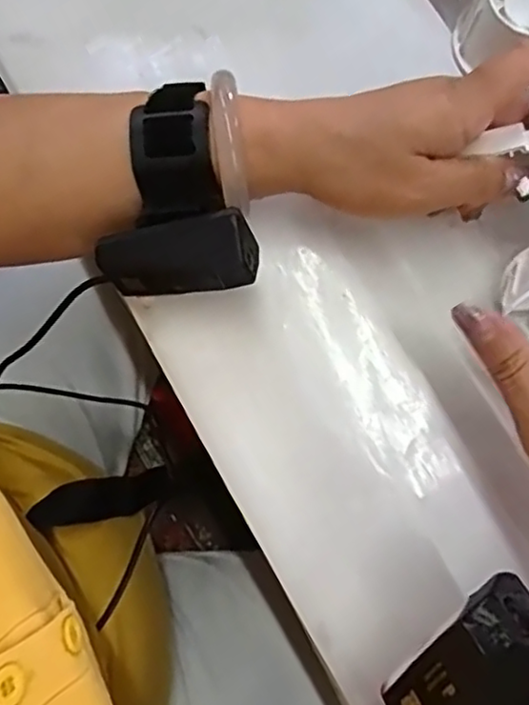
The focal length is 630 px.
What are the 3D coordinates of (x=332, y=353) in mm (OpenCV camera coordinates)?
(35, 0, 324)

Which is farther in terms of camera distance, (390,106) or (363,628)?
(363,628)

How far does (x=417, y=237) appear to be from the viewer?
0.333 metres

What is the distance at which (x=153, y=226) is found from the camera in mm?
285

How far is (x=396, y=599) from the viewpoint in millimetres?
308

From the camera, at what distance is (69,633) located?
247 millimetres

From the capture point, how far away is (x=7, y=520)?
0.256 m

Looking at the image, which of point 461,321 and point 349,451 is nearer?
point 461,321

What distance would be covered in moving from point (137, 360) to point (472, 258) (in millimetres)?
317

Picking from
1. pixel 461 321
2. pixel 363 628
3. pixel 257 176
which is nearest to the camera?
pixel 461 321

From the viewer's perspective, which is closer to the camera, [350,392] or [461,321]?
[461,321]

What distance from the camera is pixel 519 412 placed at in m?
0.242

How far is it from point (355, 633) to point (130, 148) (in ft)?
0.806

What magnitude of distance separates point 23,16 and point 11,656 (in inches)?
12.49

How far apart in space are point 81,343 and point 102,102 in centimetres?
27.5

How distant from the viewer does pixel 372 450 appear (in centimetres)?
32.2

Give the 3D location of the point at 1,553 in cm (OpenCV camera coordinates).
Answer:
(-9.6, 7.3, 24.6)

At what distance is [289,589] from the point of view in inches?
12.37

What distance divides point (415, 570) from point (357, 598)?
0.099 ft

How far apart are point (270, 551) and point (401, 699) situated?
0.092m

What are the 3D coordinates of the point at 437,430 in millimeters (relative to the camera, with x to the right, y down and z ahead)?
(88, 39, 324)

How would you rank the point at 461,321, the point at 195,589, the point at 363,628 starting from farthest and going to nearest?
the point at 195,589
the point at 363,628
the point at 461,321

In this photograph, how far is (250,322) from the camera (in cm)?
32.8
